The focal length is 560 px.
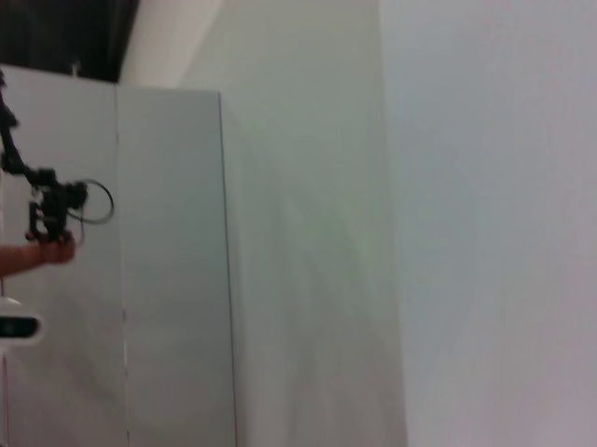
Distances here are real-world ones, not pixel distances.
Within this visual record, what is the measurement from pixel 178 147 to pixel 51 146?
343 millimetres

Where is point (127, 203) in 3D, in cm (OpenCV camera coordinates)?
(-50.4, -6.1, 161.0)

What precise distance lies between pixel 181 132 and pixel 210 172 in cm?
14.7

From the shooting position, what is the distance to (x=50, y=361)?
1472 mm

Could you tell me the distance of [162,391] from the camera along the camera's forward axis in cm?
156.7

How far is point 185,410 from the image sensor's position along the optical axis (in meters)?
1.58

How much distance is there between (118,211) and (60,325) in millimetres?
339

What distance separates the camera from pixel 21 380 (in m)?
1.44

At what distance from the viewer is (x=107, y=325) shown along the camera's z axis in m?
1.54

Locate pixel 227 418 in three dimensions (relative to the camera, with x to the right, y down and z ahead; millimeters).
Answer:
(-222, 554, 1622)

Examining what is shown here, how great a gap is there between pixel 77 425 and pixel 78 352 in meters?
0.18

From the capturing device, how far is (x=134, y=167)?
1.63 m

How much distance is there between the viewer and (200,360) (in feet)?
5.30

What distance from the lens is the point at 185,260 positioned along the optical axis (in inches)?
64.73

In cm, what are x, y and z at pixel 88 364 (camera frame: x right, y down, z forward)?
(-57.2, 37.0, 150.6)

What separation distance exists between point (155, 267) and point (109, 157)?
33.8 cm

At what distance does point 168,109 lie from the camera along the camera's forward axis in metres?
1.71

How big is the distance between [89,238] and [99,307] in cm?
19.0
